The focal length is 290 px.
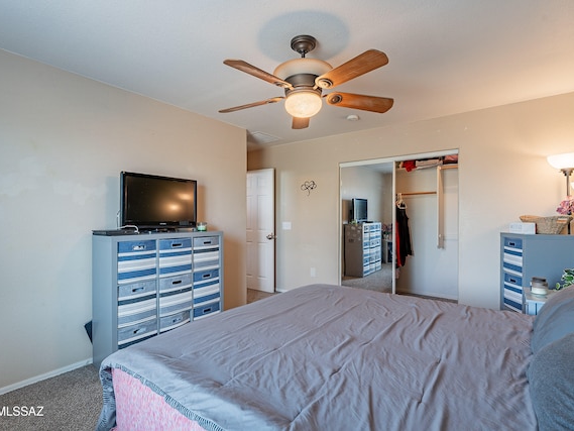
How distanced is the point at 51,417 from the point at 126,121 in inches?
94.5

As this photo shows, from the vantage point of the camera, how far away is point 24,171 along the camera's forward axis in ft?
7.15

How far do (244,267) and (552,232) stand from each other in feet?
11.0

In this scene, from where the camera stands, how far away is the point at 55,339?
2328 millimetres

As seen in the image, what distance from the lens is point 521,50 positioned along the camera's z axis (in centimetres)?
222

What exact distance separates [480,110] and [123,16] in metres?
3.59

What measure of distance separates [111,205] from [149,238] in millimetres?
592

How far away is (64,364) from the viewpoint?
2.38 meters

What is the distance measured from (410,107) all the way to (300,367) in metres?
3.11

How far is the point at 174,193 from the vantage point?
2.94m

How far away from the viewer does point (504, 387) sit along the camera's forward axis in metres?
1.01

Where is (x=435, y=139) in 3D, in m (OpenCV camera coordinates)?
(1.83, -0.94, 3.70)

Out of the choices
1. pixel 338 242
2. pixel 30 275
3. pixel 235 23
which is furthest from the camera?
pixel 338 242

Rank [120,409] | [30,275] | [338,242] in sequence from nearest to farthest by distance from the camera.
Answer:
[120,409], [30,275], [338,242]

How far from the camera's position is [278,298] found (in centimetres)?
207

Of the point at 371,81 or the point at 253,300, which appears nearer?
the point at 371,81

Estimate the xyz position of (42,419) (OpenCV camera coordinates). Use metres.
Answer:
(-1.54, 1.29, 1.81)

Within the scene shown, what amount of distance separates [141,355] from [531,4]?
8.99 ft

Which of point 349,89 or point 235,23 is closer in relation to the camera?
point 235,23

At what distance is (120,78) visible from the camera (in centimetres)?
254

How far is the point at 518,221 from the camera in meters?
3.23

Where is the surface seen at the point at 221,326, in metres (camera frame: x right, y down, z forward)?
(-0.34, 0.58, 1.52)

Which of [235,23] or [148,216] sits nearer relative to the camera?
[235,23]
